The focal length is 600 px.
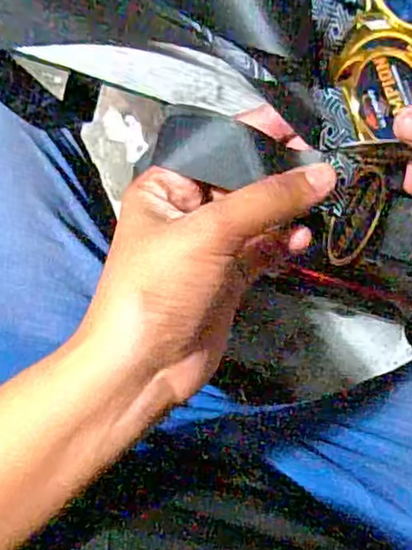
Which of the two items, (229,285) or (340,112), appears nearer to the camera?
(229,285)

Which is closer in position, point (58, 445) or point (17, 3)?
point (58, 445)

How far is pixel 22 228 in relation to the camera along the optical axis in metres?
0.467

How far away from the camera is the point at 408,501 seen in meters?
0.393

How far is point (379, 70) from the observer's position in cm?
27.7

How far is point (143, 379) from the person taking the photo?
224 mm

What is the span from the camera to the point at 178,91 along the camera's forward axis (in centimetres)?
29.4

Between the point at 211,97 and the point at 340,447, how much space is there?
26.1 centimetres

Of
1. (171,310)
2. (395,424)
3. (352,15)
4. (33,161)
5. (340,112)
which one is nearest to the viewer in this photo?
(171,310)

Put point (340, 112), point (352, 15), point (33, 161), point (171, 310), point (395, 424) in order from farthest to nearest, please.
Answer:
point (33, 161)
point (395, 424)
point (352, 15)
point (340, 112)
point (171, 310)

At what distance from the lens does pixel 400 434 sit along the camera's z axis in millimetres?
443

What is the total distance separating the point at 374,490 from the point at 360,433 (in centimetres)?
5.1

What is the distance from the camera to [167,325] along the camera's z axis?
8.60 inches

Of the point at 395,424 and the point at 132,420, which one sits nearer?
the point at 132,420

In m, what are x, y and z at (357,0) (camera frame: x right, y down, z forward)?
(0.069, -0.121, 0.286)

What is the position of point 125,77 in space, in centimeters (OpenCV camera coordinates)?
(-3.6, -8.8, 29.4)

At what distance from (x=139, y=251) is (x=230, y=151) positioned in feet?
0.193

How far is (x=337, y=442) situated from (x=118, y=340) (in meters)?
0.261

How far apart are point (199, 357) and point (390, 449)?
25.8cm

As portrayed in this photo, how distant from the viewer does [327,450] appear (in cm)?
41.5

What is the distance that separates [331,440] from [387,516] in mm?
68

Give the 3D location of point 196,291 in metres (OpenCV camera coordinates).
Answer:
(-0.003, 0.007, 0.220)

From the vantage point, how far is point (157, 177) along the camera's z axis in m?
0.263
